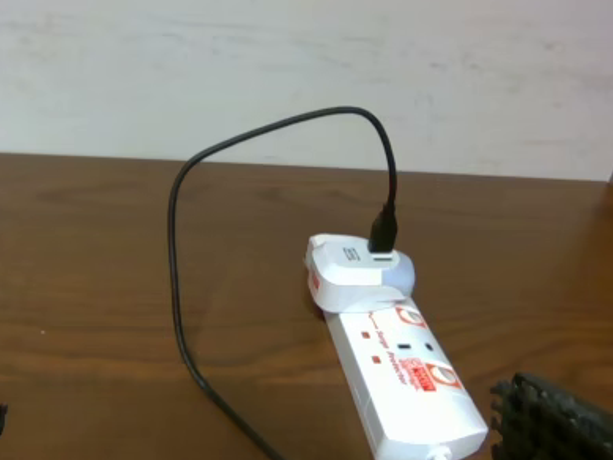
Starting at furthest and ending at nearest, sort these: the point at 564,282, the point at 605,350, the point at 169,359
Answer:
1. the point at 564,282
2. the point at 605,350
3. the point at 169,359

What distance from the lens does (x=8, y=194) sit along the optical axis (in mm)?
486

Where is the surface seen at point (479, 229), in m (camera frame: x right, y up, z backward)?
(0.174, 0.000, -0.551)

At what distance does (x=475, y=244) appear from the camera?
0.521 meters

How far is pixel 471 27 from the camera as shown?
0.595m

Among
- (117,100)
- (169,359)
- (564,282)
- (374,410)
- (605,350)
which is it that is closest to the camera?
(374,410)

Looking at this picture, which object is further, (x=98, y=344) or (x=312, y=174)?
(x=312, y=174)

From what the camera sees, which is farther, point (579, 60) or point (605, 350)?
point (579, 60)

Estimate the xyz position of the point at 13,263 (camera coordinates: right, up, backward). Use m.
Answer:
(-0.240, -0.028, -0.388)

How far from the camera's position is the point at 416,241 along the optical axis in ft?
1.677

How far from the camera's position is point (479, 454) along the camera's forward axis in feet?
0.965

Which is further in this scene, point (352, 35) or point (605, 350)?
point (352, 35)

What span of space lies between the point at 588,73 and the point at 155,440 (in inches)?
24.93

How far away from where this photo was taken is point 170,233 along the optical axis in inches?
18.00

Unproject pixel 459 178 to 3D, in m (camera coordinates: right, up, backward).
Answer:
(0.186, 0.063, -0.670)

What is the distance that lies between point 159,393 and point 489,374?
0.722 feet

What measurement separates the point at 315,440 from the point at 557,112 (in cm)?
54.7

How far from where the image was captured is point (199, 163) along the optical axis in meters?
0.611

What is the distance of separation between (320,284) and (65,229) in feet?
0.816

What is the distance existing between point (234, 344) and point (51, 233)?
21.4cm

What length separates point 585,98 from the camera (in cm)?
66.6

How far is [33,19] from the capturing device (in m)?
0.495

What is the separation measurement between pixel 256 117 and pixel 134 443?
412 mm
